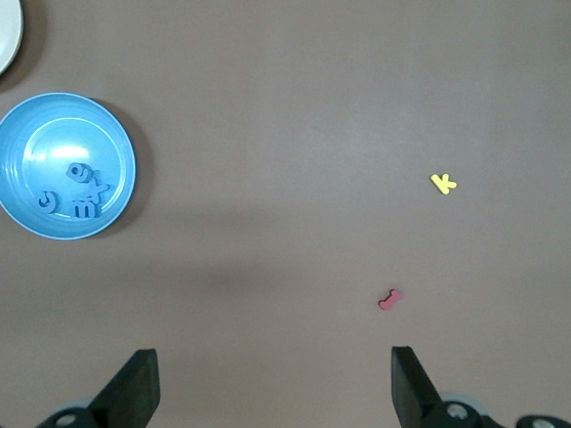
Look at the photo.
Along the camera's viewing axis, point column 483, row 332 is 573 mm out.
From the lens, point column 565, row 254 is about 559 mm away.
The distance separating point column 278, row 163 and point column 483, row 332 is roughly 390 mm.
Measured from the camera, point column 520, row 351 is 574 mm away.
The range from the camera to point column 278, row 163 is 560 mm.
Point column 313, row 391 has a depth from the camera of 589 mm.
